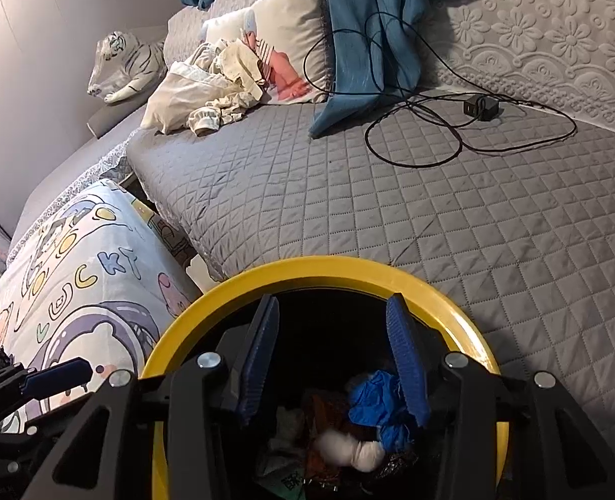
| point x=437, y=341 camera range (millimetres) | 89 |
| point x=505, y=372 camera range (millimetres) | 226 |
| point x=484, y=286 camera range (millimetres) | 291 |
| point x=288, y=25 camera range (millimetres) | 677 |
| point x=452, y=409 camera range (millimetres) | 64 |
| point x=182, y=88 camera range (millimetres) | 842 |
| viewer distance to point x=538, y=96 (millimetres) | 451 |
